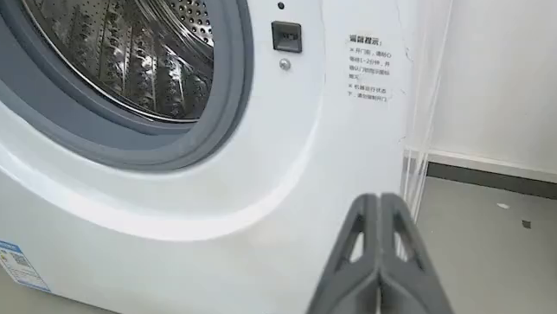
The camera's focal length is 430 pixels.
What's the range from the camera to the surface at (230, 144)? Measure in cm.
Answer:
42.1cm.
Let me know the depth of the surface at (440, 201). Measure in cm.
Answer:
87.0cm.
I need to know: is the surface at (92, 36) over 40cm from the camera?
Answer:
Yes.
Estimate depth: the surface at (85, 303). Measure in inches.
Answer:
I'd estimate 28.3in.
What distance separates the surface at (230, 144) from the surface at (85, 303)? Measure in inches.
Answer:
They're about 18.0in apart.
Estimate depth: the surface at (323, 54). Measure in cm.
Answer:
Roughly 30.9cm from the viewpoint.
